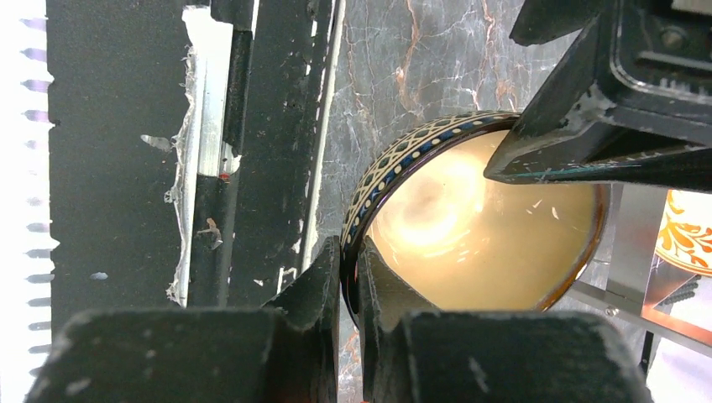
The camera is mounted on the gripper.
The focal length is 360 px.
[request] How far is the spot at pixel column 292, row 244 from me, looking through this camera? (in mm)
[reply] 206
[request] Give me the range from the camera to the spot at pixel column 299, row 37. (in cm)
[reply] 17.8
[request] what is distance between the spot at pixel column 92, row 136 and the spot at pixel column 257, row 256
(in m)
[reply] 0.092
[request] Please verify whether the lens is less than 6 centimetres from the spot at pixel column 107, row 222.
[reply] no
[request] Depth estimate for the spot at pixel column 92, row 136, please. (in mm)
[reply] 142
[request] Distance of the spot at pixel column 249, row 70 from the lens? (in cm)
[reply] 17.0
